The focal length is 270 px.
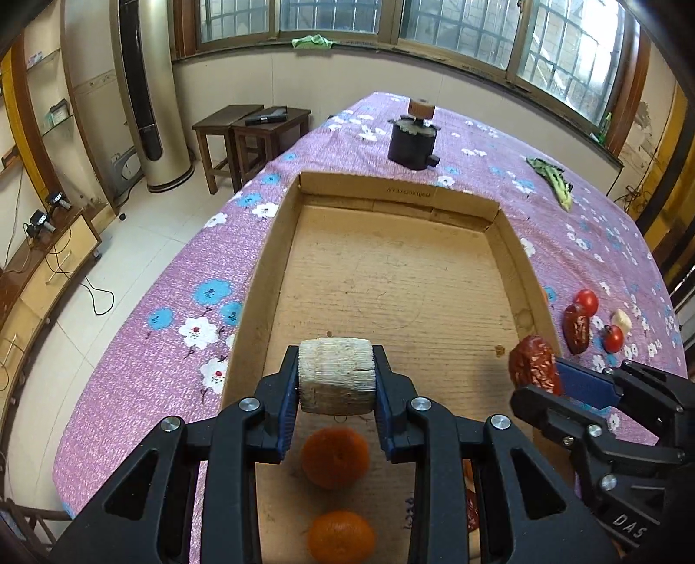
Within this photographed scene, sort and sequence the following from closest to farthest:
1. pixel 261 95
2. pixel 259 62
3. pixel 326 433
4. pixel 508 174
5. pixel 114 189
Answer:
pixel 326 433
pixel 508 174
pixel 259 62
pixel 261 95
pixel 114 189

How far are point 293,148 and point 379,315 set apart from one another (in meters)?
0.26

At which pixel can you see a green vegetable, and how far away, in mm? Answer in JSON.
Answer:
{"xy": [552, 182], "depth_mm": 359}

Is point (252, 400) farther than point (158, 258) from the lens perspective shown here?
No

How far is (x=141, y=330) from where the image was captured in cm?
15.6

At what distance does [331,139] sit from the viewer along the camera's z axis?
0.33 metres

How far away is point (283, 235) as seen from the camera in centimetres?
19.8

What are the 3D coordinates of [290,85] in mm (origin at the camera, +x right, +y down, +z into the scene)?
(-236, -1073, 1139)

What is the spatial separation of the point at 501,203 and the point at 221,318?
33.1 cm

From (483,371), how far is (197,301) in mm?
209

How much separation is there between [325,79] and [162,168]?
1.17m

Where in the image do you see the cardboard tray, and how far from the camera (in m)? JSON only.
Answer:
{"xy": [256, 282], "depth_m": 0.155}

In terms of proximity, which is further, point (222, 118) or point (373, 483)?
point (222, 118)

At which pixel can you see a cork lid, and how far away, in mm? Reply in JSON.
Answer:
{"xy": [421, 109], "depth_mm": 267}

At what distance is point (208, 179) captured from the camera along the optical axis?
1381 mm

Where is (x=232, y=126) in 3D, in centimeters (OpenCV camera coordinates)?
(-49.6, -77.1, 106.8)

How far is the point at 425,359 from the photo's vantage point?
0.17 metres

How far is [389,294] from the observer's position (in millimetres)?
194

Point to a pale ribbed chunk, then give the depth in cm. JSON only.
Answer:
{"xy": [336, 372], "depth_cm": 9.7}

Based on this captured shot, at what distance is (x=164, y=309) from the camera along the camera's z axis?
16.7 cm

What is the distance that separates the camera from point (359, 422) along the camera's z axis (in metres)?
0.14
